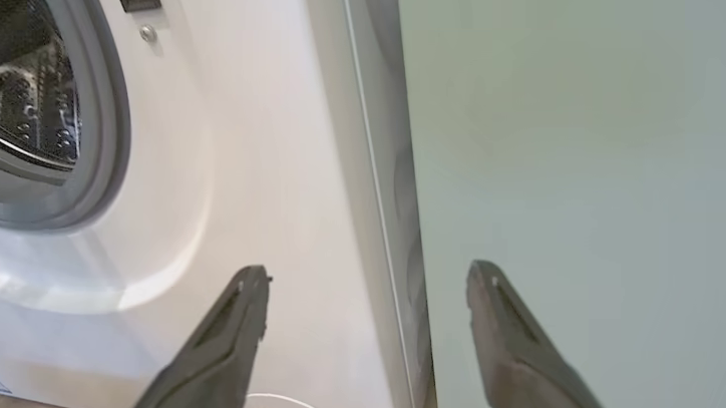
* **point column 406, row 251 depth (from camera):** 32.0 centimeters
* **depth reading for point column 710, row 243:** 24.8 centimeters
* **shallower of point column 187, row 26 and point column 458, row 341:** point column 187, row 26
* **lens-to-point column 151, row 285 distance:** 39.5 centimeters
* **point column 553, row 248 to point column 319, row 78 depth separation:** 3.8 centimeters
